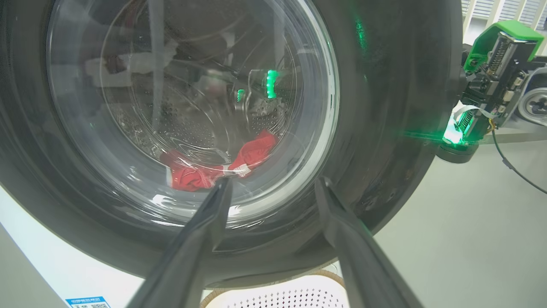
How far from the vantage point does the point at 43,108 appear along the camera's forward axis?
22.3 cm

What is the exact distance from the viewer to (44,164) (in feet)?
0.755

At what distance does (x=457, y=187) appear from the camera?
3.229 ft

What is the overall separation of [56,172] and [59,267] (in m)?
0.198

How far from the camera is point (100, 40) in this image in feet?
0.761

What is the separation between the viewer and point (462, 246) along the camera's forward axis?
2.199ft

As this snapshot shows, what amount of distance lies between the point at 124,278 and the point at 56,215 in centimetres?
17.8

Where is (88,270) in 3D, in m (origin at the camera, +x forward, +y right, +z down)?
(0.332, -0.310, 0.176)

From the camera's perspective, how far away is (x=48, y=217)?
239mm

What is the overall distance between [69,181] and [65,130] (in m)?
0.064

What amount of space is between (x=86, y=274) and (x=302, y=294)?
401 mm

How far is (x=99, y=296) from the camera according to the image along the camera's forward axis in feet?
1.193

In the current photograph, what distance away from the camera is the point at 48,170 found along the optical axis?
0.233 m

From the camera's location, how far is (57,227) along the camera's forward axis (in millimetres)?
242

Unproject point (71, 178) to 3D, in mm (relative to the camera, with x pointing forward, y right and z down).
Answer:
(250, -254, 16)

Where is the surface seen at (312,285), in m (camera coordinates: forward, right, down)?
(0.428, 0.079, 0.249)
